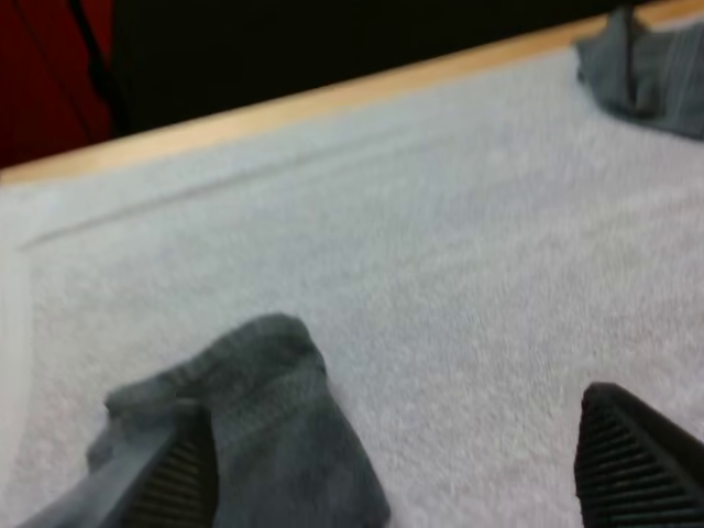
The folded towel at pixel (264,428) has a depth from the camera of 36.8 centimeters.
The direct distance between the point at (207,175) and the folded towel at pixel (264,428) works out to 30.4 centimeters.
The distance from the camera to the point at (207,175) is 60.2 centimeters.
